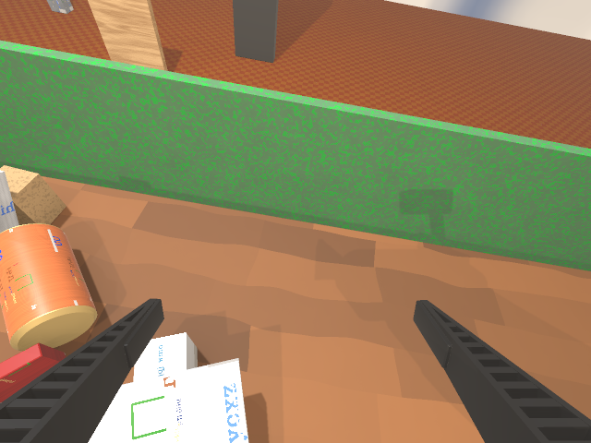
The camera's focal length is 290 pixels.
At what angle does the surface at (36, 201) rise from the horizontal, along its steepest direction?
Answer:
~90 degrees.
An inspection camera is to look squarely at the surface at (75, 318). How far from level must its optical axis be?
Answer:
~0 degrees.
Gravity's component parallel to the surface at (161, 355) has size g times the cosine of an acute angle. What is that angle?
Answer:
~90 degrees.
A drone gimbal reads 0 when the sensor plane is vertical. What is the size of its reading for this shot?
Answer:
~54 degrees.
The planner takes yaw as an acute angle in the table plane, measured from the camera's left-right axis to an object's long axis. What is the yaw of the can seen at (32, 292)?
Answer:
~52 degrees.
